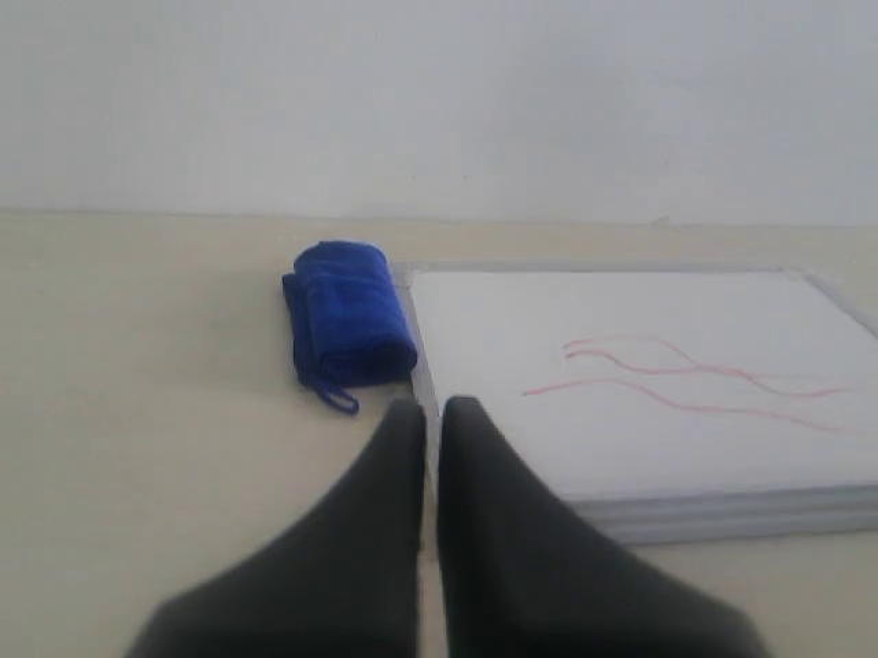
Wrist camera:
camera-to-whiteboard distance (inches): 19
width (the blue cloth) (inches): 3
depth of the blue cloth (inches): 18
